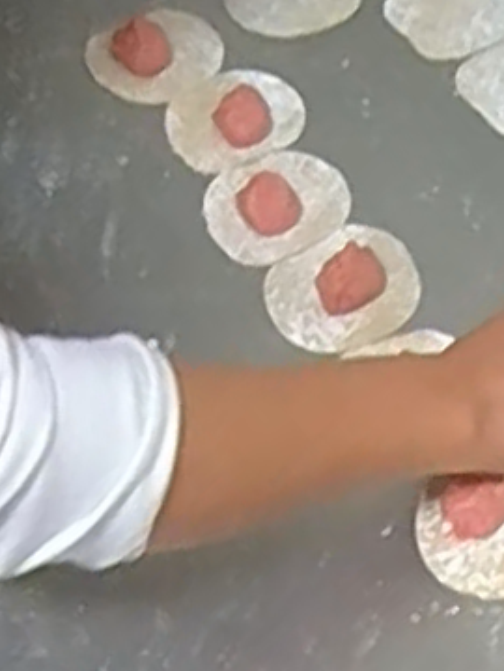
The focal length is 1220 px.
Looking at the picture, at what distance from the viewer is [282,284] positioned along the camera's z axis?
671 millimetres

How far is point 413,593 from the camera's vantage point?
1.835 feet

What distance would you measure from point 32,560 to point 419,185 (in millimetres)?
378

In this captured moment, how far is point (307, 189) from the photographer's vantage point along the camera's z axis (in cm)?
70.5

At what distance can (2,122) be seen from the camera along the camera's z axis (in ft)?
2.483

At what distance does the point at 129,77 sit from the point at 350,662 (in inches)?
15.62

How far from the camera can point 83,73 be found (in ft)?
2.521

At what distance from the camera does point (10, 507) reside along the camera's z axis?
39.3cm

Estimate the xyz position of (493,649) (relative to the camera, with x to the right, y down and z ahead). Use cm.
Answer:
(10.9, 14.2, 54.0)

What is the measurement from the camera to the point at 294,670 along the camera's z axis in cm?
54.2

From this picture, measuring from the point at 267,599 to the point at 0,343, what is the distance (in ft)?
0.730

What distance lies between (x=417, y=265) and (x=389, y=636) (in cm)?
22.0

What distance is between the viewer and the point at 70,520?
0.406 m

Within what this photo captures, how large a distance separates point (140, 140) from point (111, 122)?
0.94 inches

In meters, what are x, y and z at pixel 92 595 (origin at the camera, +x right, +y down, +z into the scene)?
(-0.073, 0.121, 0.572)

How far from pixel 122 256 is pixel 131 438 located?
301mm

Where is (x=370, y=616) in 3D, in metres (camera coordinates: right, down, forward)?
(0.055, 0.129, 0.555)

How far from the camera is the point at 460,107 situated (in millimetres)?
742
